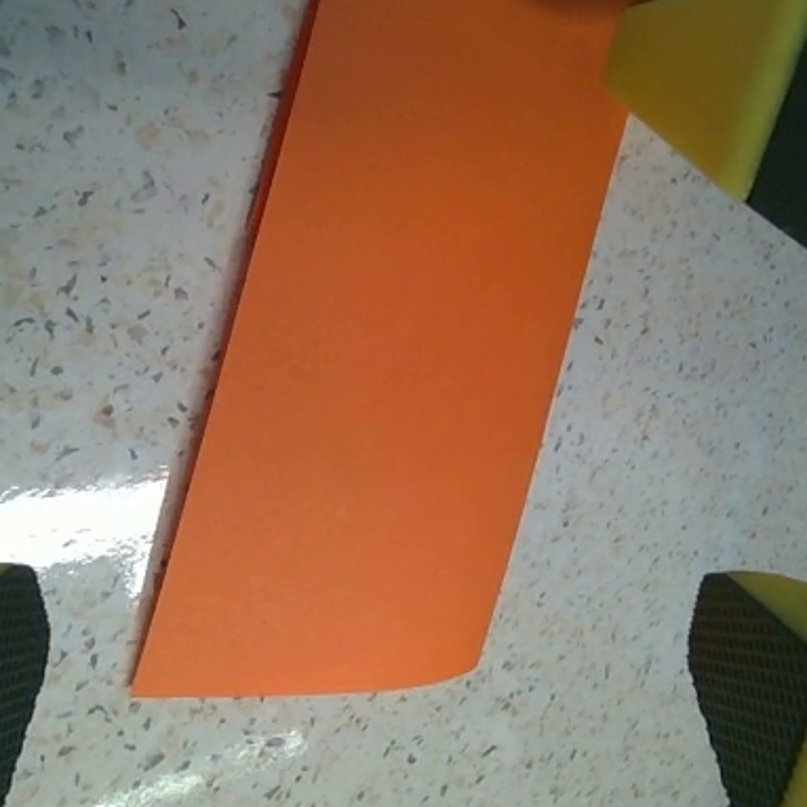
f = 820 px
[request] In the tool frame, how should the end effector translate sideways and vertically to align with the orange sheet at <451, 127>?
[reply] Right 17 mm, then up 28 mm
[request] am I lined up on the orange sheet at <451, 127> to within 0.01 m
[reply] No
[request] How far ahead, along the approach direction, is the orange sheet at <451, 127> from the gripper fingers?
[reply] About 102 mm
